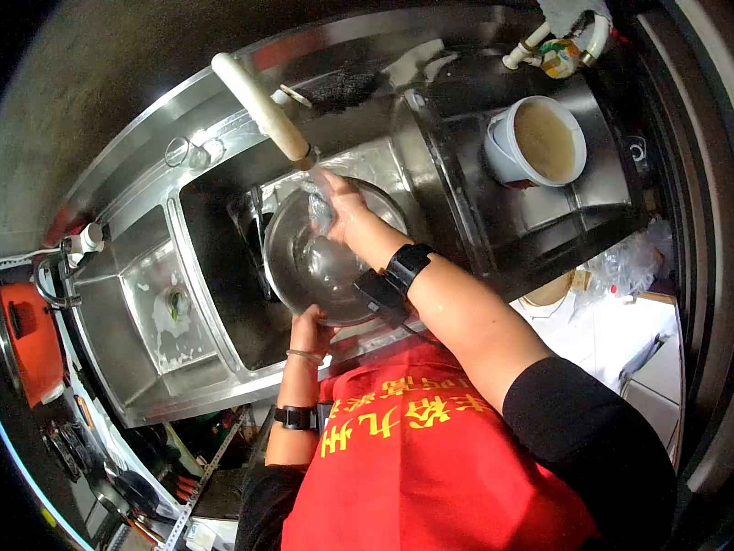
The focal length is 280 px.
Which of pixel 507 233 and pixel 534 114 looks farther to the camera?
pixel 507 233

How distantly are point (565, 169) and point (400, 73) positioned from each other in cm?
48.2

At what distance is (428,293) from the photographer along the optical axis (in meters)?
0.303

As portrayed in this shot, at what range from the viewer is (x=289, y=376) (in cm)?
40.2

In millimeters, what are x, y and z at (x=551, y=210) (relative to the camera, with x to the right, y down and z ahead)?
(595, -212, 754)

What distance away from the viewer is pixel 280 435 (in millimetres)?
362

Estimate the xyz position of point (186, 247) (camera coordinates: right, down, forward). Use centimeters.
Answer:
(-37.6, -5.3, 49.3)

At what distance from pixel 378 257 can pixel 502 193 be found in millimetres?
623

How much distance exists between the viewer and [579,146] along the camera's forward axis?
1.722ft

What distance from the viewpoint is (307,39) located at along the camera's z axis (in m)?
0.331

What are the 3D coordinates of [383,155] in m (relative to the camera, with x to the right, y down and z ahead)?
(0.041, -0.330, 0.725)

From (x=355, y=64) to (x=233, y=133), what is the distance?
0.268 m

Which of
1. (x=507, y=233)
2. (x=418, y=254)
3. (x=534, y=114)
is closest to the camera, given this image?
(x=418, y=254)

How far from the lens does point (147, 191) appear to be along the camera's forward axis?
478 millimetres

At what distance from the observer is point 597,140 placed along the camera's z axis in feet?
2.111

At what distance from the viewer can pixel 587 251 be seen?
0.517 meters

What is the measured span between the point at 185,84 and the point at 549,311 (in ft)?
4.394

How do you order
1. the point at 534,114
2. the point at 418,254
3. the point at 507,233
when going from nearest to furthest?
the point at 418,254 < the point at 534,114 < the point at 507,233

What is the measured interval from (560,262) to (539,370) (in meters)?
0.449

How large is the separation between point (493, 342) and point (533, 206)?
2.254ft

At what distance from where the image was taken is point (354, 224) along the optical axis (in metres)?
0.351
